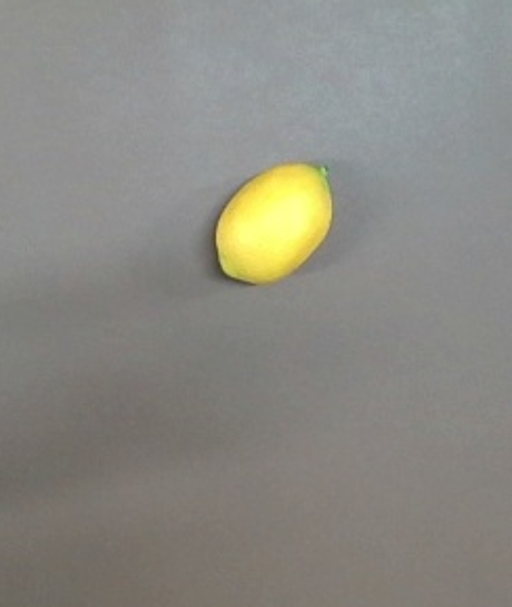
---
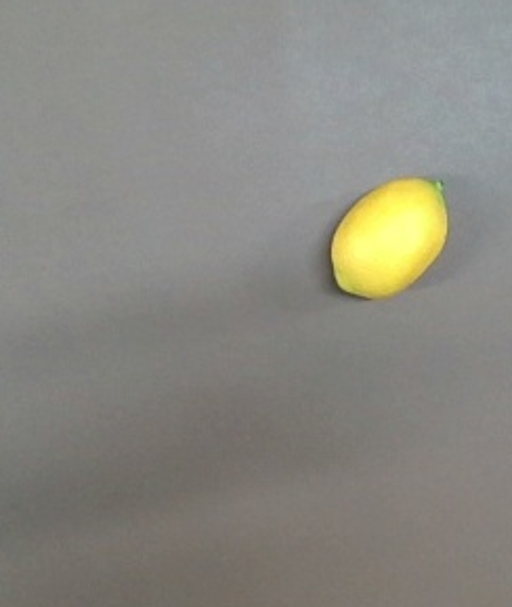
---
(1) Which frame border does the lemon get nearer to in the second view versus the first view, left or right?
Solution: Right.
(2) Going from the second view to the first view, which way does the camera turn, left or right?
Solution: Right.
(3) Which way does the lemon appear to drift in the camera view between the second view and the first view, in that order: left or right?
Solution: Left.
